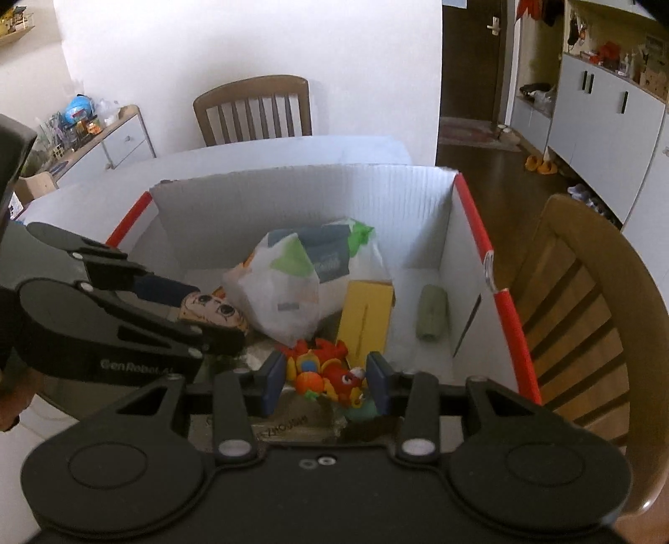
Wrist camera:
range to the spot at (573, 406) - 73 centimetres
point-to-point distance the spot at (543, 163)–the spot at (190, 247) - 251 centimetres
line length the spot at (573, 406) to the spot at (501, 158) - 197 centimetres
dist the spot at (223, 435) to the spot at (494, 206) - 191 centimetres
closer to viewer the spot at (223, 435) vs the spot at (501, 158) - the spot at (223, 435)
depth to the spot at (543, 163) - 182 centimetres
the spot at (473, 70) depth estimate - 205 centimetres
